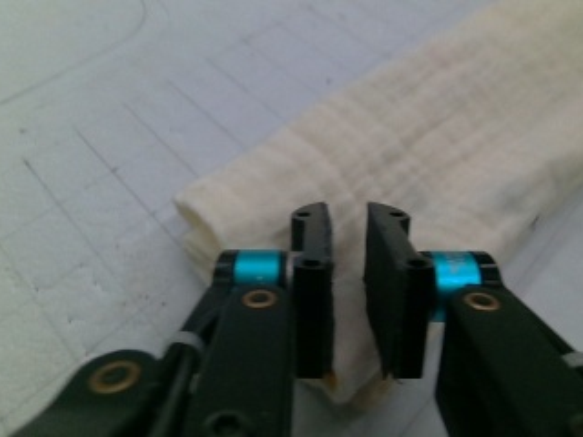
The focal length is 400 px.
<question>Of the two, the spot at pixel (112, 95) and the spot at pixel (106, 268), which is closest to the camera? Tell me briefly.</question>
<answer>The spot at pixel (106, 268) is closer to the camera.</answer>
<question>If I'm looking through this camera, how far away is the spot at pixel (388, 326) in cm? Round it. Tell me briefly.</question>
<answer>That's 8cm.</answer>
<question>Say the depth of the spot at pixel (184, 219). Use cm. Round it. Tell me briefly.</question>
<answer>Somewhere near 12cm.</answer>
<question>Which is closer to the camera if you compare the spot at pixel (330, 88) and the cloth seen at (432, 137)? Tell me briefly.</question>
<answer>It's the cloth seen at (432, 137).</answer>
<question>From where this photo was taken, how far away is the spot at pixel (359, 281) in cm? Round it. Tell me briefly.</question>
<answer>Close to 10cm.</answer>
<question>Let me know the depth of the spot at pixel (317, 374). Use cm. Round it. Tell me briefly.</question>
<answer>Close to 8cm.</answer>
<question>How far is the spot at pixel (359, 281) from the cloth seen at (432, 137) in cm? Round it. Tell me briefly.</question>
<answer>roughly 6cm</answer>
